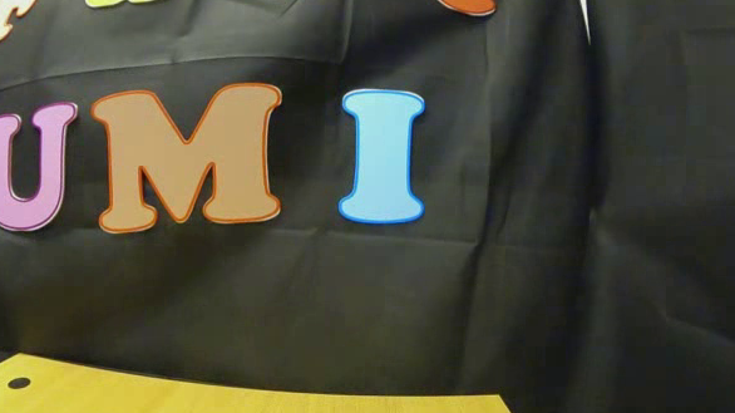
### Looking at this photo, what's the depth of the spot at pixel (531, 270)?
Estimated at 80.2 centimetres.

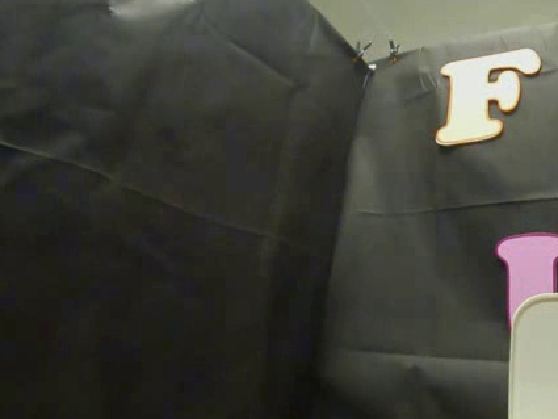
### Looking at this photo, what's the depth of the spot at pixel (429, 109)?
Estimated at 101.4 centimetres.

